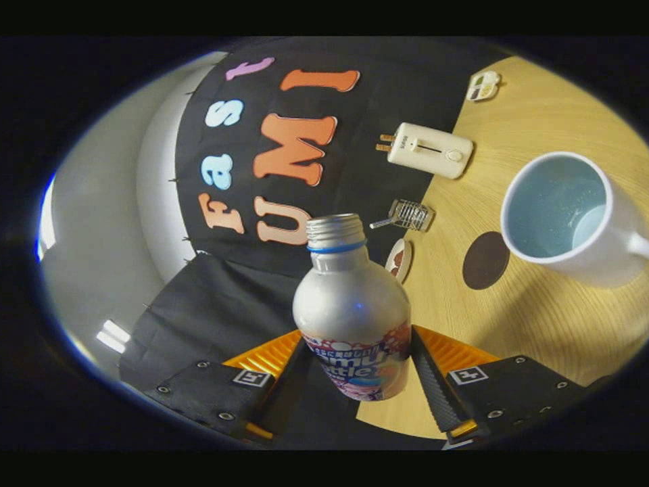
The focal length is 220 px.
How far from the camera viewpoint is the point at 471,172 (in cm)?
34.3

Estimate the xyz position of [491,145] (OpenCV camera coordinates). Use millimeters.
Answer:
(276, -201, 263)

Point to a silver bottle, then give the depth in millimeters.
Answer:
(351, 311), 94 millimeters

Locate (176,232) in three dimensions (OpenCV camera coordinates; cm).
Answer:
(-123.2, -11.9, 152.8)

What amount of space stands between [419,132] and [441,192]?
242 millimetres

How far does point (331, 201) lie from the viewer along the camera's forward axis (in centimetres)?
96.0

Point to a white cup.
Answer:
[575,220]

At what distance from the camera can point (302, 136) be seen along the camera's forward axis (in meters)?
0.75

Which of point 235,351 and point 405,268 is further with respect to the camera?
point 235,351

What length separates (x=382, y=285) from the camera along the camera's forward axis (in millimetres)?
101

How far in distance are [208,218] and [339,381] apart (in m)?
1.40

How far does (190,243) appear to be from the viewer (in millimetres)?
1563

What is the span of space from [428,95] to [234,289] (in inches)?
62.81

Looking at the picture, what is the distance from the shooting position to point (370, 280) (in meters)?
0.10

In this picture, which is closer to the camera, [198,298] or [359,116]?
[359,116]

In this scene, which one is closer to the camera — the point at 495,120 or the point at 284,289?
the point at 495,120

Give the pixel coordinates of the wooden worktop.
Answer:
(544, 318)

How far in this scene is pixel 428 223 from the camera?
0.56 meters

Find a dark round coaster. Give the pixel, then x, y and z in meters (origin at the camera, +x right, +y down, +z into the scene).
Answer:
(486,260), at (0.224, 0.026, 0.249)

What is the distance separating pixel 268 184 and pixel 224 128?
1.256 ft

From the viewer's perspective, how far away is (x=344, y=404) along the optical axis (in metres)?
0.88
